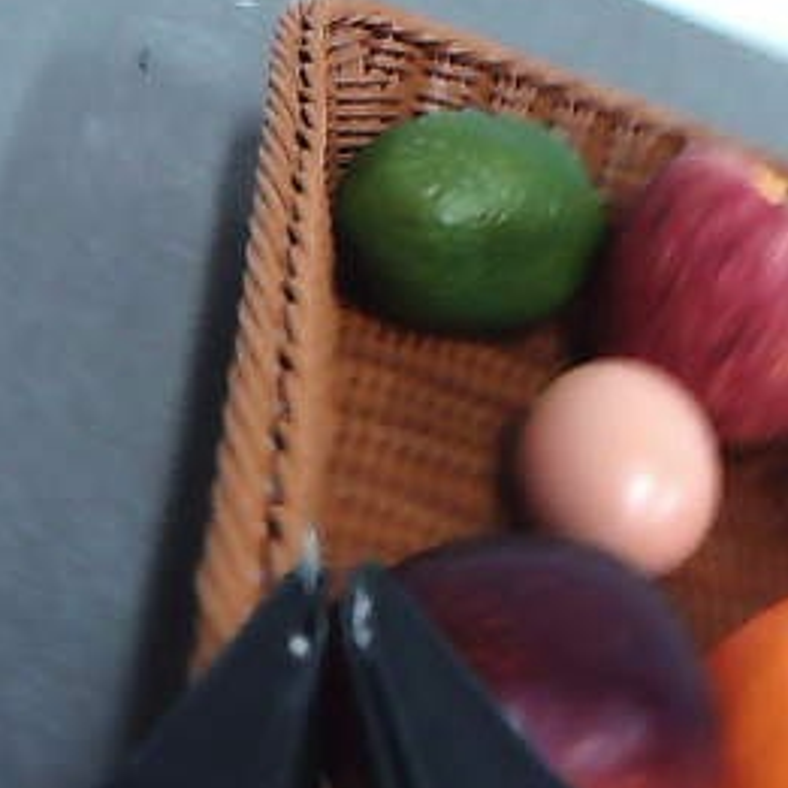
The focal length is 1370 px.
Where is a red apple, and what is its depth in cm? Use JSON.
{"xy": [750, 294], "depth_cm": 34.0}
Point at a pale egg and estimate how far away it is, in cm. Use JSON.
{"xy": [623, 469], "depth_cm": 29.5}
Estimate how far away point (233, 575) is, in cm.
20.1
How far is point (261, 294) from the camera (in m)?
0.259
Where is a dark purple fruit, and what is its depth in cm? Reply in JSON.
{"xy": [581, 680], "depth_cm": 20.0}
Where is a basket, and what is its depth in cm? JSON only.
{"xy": [387, 433], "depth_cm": 32.8}
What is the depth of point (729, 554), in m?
0.346
